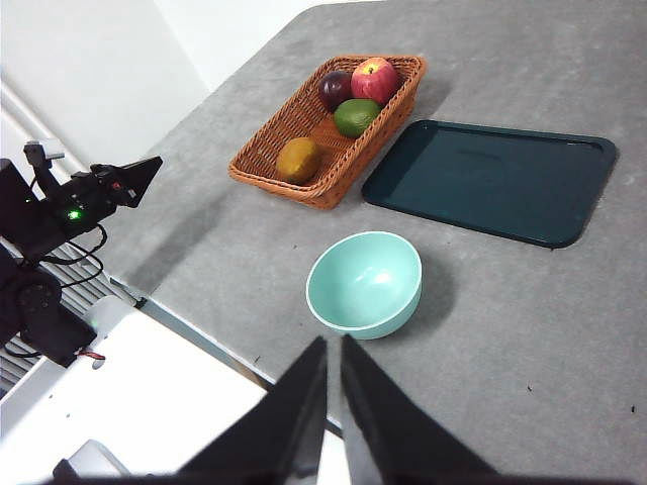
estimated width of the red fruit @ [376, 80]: 2.7 in.
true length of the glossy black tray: 10.5 in.
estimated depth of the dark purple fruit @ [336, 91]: 27.2 in.
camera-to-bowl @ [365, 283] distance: 19.9 in.
